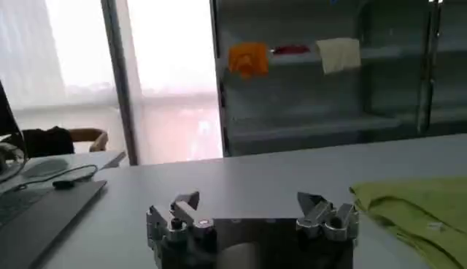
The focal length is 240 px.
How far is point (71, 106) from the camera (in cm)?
171.0
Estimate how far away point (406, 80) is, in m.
1.533
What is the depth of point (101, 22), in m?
1.600
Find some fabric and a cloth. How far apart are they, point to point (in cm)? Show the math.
Fabric: at (249, 61), depth ≈ 110.1 cm
Cloth: at (339, 50), depth ≈ 114.2 cm
Difference in the image plane ≈ 44.0 cm
Depth difference = 114.2 − 110.1 = 4.1 cm
Total distance = √(difference in the image plane² + depth difference²) = √(44.0² + 4.1²) = 44.2 cm
